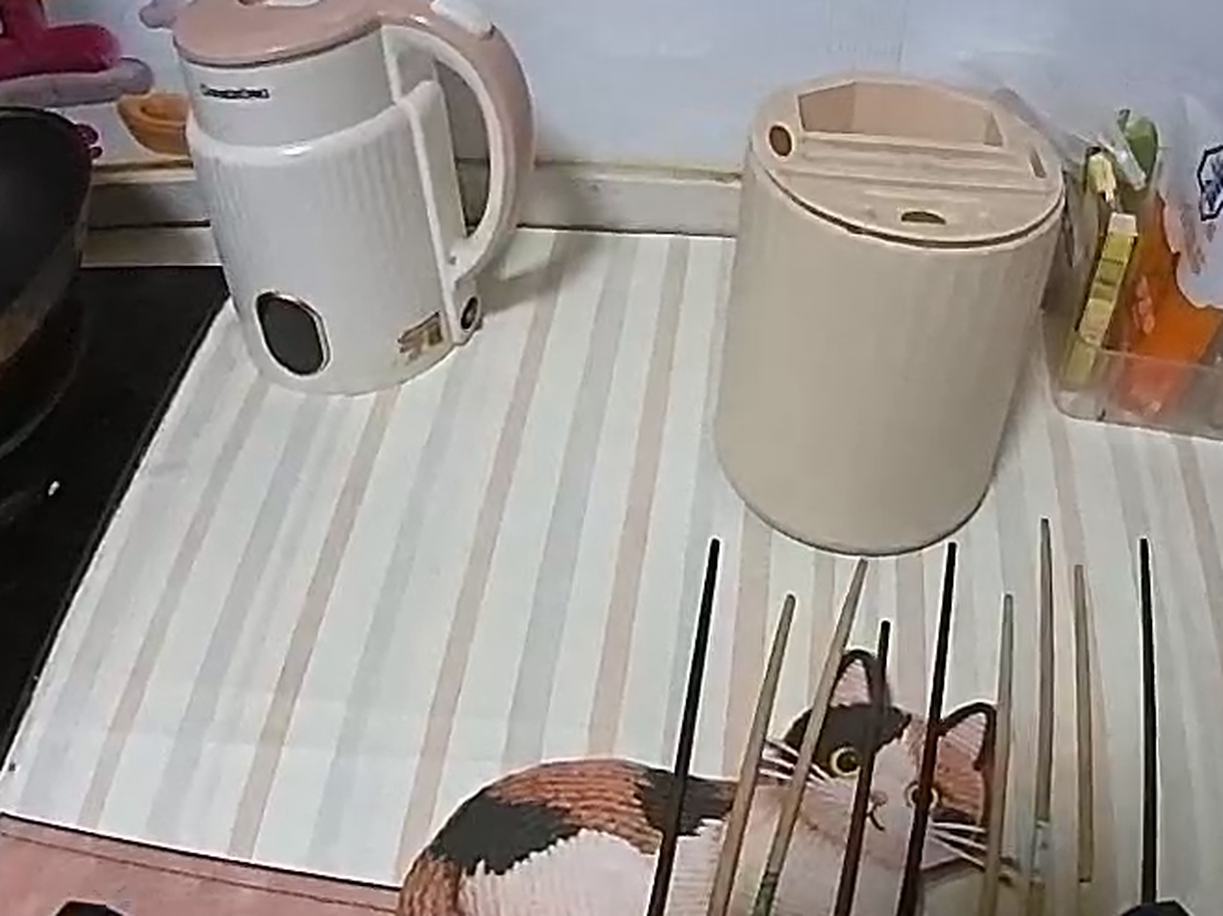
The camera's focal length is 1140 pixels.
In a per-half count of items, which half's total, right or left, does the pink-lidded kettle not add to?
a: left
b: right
b
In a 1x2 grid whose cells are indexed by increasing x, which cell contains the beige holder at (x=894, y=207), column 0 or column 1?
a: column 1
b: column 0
a
